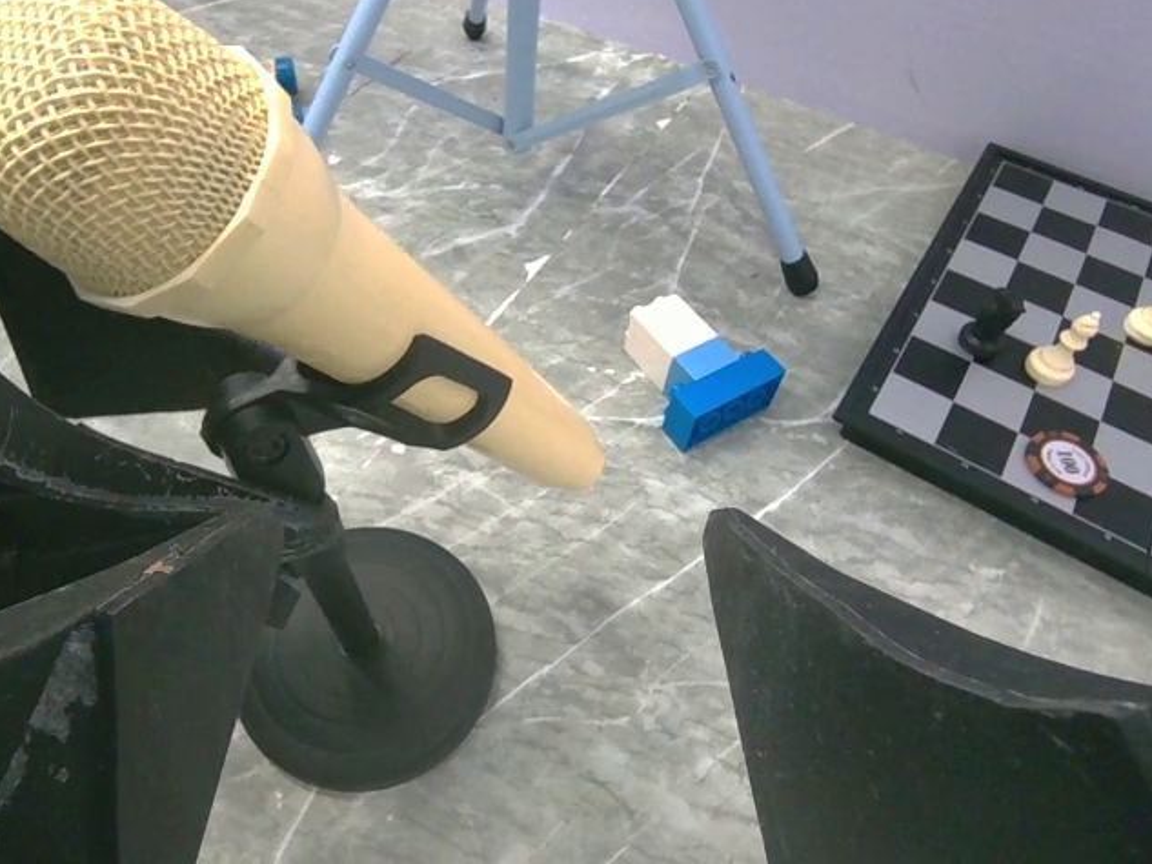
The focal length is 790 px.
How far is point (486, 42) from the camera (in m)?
0.672
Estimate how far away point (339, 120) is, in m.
0.595
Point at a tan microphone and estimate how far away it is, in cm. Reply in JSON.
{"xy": [119, 140], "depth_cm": 12.9}
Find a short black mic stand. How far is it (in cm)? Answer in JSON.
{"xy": [375, 664], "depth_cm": 33.8}
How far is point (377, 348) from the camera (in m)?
0.187
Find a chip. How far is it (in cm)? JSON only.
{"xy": [1067, 464], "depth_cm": 40.4}
